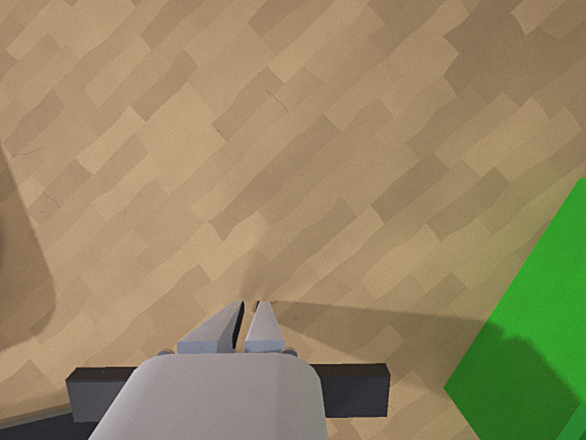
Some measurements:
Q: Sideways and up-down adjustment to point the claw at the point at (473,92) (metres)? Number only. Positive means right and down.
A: (0.097, -0.092)
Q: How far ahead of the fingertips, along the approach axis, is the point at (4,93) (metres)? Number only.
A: 0.041
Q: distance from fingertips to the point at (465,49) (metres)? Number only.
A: 0.146
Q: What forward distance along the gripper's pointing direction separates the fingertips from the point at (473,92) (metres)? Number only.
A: 0.016
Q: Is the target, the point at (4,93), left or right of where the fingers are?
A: left
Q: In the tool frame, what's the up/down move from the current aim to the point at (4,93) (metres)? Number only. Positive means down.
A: -0.095
